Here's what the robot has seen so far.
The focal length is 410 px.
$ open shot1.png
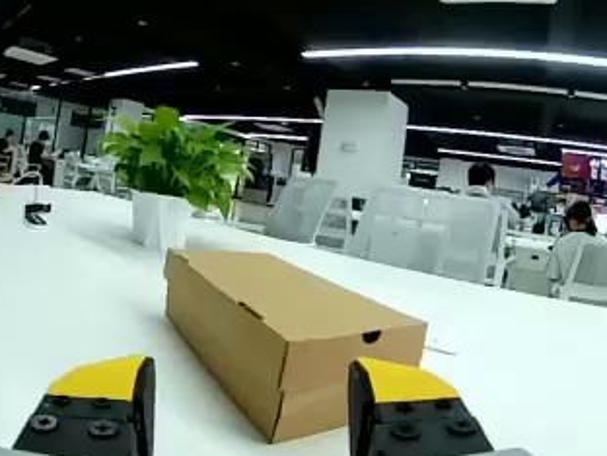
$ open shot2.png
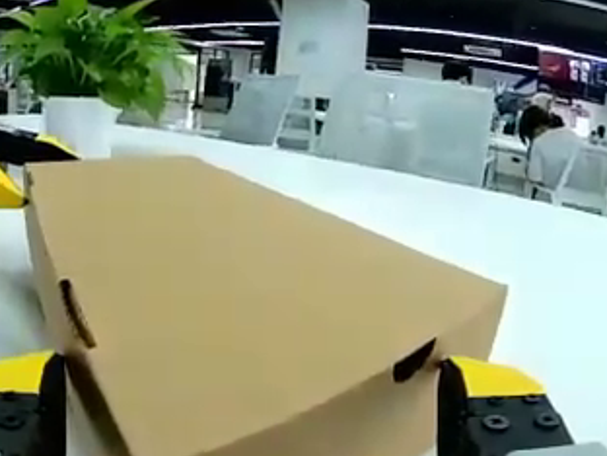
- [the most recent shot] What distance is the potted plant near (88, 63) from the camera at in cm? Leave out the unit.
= 58.0
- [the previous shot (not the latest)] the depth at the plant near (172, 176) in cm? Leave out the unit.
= 88.2
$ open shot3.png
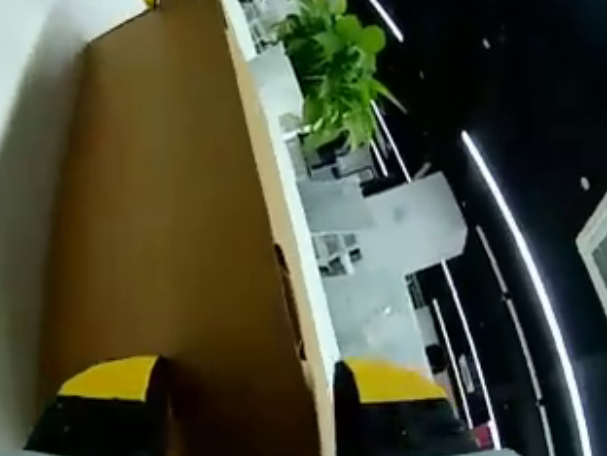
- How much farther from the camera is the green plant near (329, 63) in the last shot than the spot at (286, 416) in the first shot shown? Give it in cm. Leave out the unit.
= 48.5
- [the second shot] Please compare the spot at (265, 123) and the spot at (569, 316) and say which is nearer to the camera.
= spot at (569, 316)
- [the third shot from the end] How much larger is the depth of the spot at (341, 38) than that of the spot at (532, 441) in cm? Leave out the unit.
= 375.1
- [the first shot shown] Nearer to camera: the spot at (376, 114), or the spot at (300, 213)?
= spot at (300, 213)
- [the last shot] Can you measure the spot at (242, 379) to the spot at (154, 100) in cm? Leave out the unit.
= 14.6
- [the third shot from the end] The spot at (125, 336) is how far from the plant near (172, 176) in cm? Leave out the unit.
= 52.3
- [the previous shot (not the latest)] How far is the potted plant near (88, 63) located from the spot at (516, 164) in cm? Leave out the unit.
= 266.5
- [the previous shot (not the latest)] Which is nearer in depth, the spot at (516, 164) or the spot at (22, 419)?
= spot at (22, 419)
